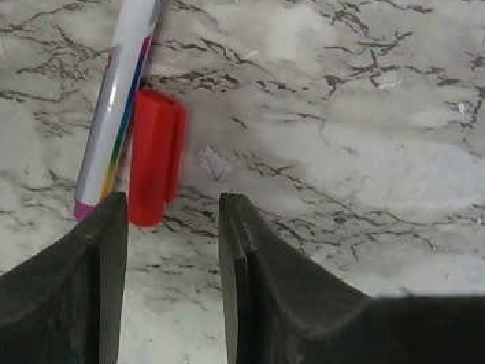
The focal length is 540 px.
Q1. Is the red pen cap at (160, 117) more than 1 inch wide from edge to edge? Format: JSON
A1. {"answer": false}

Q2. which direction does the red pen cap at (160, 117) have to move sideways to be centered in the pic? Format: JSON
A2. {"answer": "right"}

